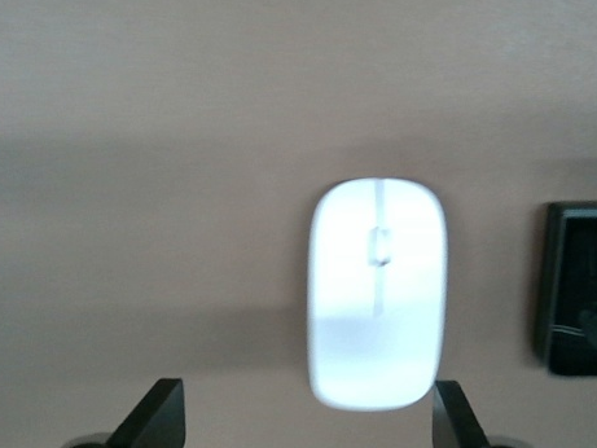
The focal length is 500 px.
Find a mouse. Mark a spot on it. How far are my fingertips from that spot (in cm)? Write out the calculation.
Where the fingertips would meet: pixel (308, 415), depth ≈ 16.4 cm
Mouse: pixel (377, 279), depth ≈ 21.0 cm
Ahead = object depth − fingertip depth = 21.0 − 16.4 = 4.6 cm
Right of the fingertips ≈ 2.6 cm
Down from the fingertips ≈ -4.0 cm
Straight-line distance = √(ahead² + right² + down²) = √(4.6² + 2.6² + (-4.0)²) = 6.6 cm
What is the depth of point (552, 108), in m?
0.217
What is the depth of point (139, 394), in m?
0.247
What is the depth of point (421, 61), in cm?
21.1
